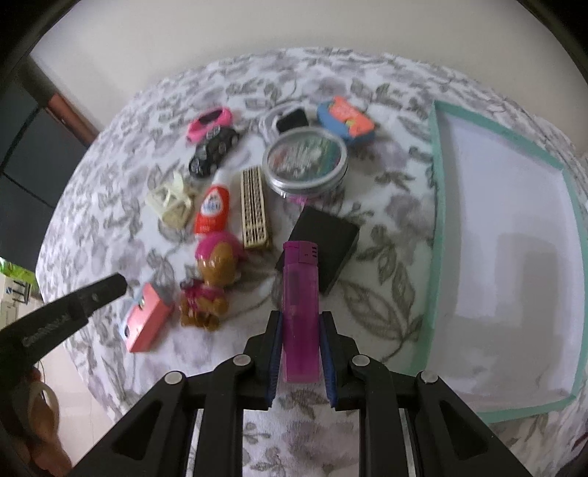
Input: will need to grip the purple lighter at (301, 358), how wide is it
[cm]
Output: Around 1.8 centimetres, I'd say.
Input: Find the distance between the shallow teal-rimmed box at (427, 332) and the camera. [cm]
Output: The shallow teal-rimmed box at (427, 332) sits about 12.3 centimetres away.
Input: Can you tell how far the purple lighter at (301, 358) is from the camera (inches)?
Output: The purple lighter at (301, 358) sits about 4.5 inches away.
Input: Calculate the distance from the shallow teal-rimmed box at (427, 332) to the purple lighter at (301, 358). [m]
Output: 0.082 metres
